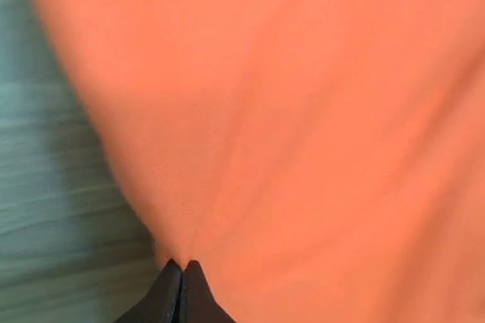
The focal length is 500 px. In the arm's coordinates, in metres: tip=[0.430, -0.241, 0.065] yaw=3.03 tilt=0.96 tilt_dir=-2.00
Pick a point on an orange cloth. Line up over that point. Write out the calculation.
Orange cloth: at (346, 95)
Spot straight below the gripper: (134, 252)
Error right in the picture: about 0.095 m
Error up in the picture: about 0.068 m
Picture right, in the arm's axes = (cos(yaw), sin(yaw)) = (cos(3.03), sin(3.03)) = (-0.994, 0.111)
Picture up, in the arm's axes = (-sin(yaw), cos(yaw)) = (-0.111, -0.994)
Move = error right * picture right + error up * picture up = 0.095 * (-0.994, 0.111) + 0.068 * (-0.111, -0.994) = (-0.102, -0.057) m
Target = tip + move = (0.430, -0.241) + (-0.102, -0.057) = (0.328, -0.298) m
Distance to move = sqrt((-0.102)^2 + (-0.057)^2) = 0.117 m
Lined up before moving (within 0.02 m)? 0.117 >= 0.02, so no
